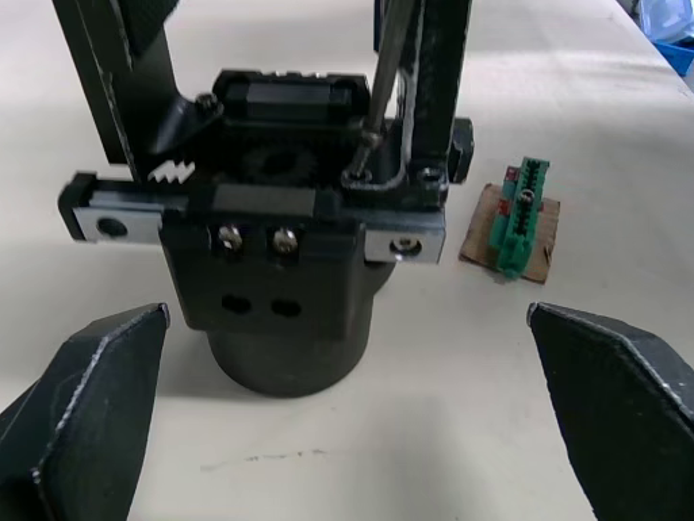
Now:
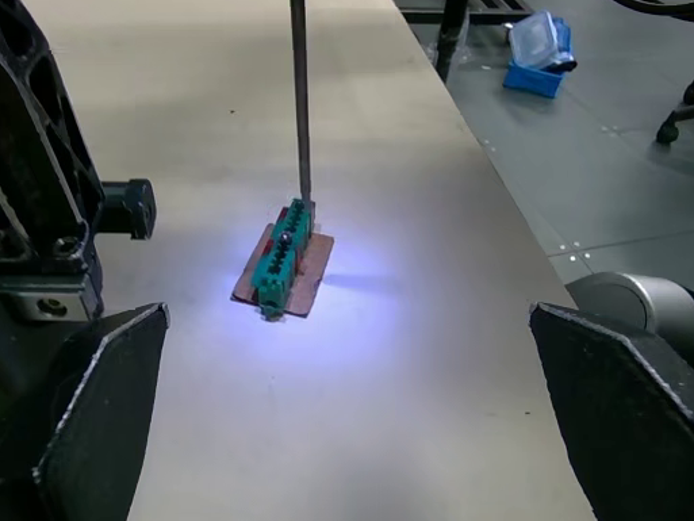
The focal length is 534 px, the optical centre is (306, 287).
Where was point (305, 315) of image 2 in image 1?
[542, 282]
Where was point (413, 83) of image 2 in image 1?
[618, 42]
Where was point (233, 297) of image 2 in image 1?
[463, 257]
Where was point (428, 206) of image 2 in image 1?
[658, 177]
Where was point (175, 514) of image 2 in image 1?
[447, 470]
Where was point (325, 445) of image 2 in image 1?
hidden
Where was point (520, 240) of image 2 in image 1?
out of view
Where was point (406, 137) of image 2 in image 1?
[620, 102]
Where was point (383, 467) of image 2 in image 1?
hidden
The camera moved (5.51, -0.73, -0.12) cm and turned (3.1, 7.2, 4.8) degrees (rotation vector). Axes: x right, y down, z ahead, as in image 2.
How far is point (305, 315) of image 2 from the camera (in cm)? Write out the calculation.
Match in image 1: (542, 282)
Lens distortion: small
Corrected for the turn = (542, 282) rotated by (-3.1, -7.2, -4.8) degrees = (466, 294)
Disparity in x = 466 − 305 = 161 px
Pixels from centre = 466 − 306 = 160 px
Depth = (focal length × move right − pixels from centre × move ahead) / disparity = (534 × 5.51 − 160 × (-0.12)) / 161 = (2942.34 − (-19.2)) / 161 = 2961.54 / 161 = 18.4 cm
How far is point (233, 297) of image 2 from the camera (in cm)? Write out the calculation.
Match in image 1: (463, 257)
Lens distortion: small
Corrected for the turn = (463, 257) rotated by (-3.1, -7.2, -4.8) degrees = (390, 276)
Disparity in x = 390 − 233 = 157 px
Pixels from centre = 390 − 306 = 84 px
Depth = (focal length × move right − pixels from centre × move ahead) / disparity = (534 × 5.51 − 84 × (-0.12)) / 157 = (2942.34 − (-10.08)) / 157 = 2952.42 / 157 = 18.8 cm
